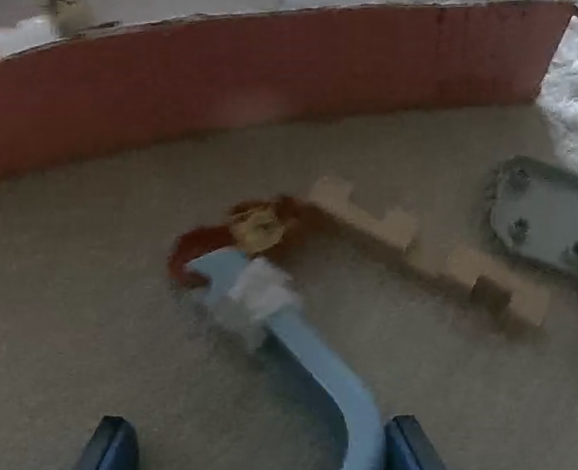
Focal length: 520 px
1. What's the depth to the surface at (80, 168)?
6.5in
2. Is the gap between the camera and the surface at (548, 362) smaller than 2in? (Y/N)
N
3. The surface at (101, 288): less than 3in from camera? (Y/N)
N
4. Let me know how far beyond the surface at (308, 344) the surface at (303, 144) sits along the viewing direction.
2.3in
